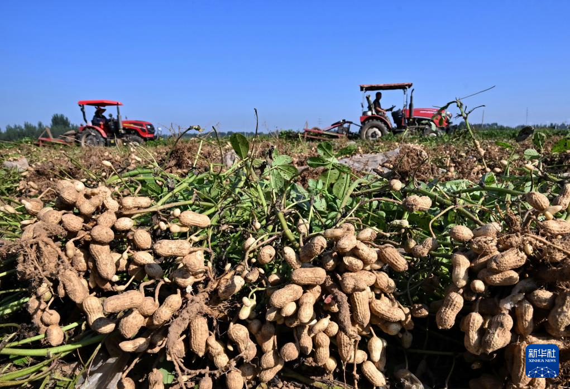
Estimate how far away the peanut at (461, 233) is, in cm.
43.6
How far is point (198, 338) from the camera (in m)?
0.44
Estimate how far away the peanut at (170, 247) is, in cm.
44.0
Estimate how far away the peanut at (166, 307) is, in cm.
43.6
